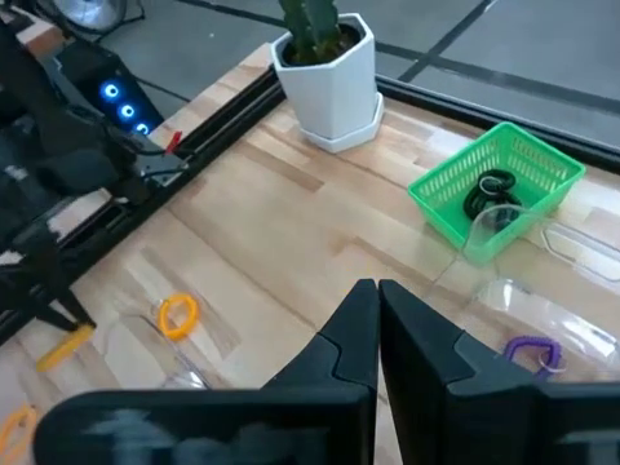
Estimate the real-world distance between point x=429, y=109 and point x=94, y=288. In m, please. Number only. Answer: 0.540
Estimate the real-world distance between point x=198, y=123 and point x=388, y=49. In m, please. Number only. Answer: 1.893
Estimate the real-world distance between point x=265, y=367 and point x=297, y=144. In m, please. Number only. Answer: 0.347
Give me the difference in range between point x=388, y=49 and point x=558, y=58, the first being farther. In m, please. Number only. Answer: 0.463
Depth-wise, how much farther is point x=198, y=123 than point x=297, y=144, in m? Number only. Answer: 0.100
Point x=265, y=367 nearer to the lens than point x=429, y=109? Return a boolean. Answer: true
